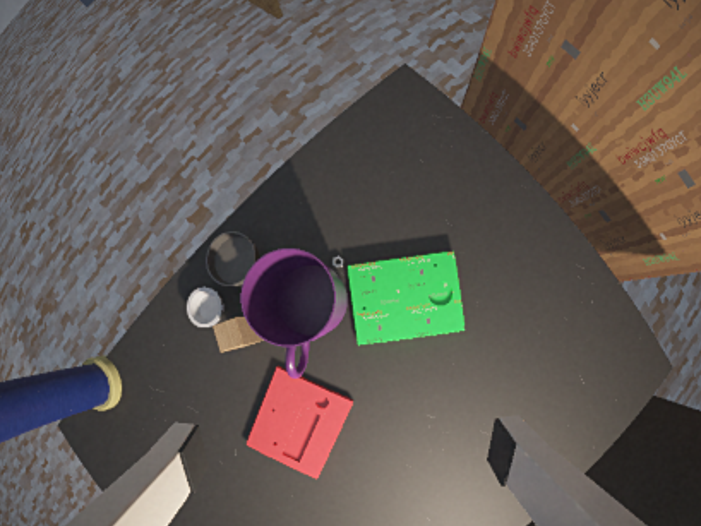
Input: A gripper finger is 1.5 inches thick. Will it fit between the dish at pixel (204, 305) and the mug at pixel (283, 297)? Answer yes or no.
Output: yes
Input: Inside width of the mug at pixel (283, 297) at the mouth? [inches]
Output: 3.7
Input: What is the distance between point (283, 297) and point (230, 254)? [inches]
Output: 3.9
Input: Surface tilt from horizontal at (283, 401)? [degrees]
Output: 1
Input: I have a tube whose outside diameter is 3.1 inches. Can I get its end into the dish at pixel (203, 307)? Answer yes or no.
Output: no
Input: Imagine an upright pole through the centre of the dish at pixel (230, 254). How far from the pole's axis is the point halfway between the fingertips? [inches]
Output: 8.8
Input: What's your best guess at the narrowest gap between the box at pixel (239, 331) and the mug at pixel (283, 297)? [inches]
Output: 1.0
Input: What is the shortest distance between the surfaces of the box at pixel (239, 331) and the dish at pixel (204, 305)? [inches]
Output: 0.9
